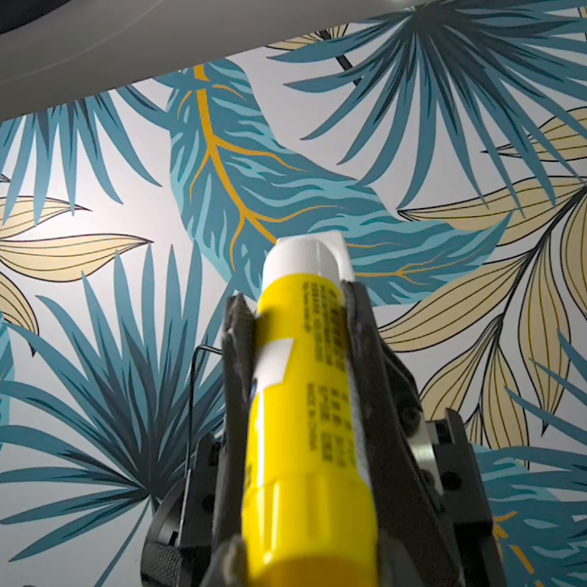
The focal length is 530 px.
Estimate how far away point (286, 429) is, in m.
0.097
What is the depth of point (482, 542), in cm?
15.8
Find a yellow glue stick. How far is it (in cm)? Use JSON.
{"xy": [306, 500], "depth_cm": 8.4}
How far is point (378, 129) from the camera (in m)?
0.662
